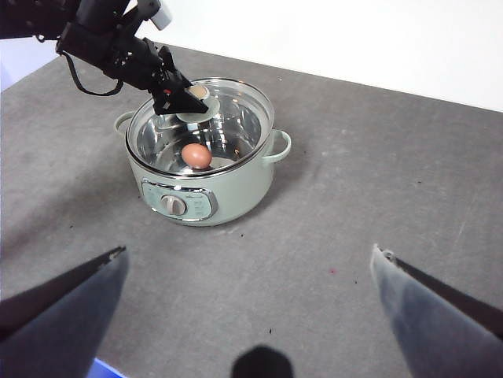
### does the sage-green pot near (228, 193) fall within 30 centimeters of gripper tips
No.

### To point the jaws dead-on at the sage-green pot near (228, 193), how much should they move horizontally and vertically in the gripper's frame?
Left 4.4 centimeters, then down 12.9 centimeters.

